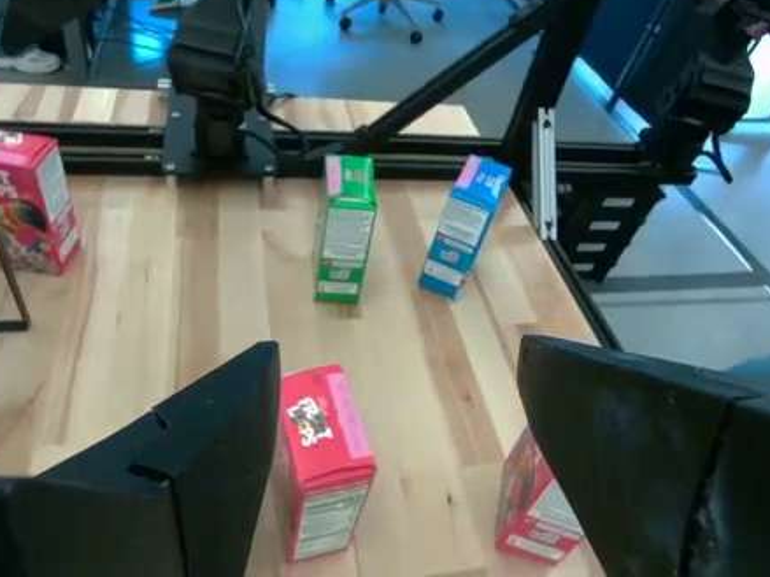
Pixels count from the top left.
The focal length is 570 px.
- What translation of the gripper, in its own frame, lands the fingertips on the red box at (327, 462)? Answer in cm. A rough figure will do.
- Left by 2 cm, down by 15 cm and forward by 15 cm.
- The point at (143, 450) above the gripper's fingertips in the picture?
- No.
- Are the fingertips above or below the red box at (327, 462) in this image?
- Above.
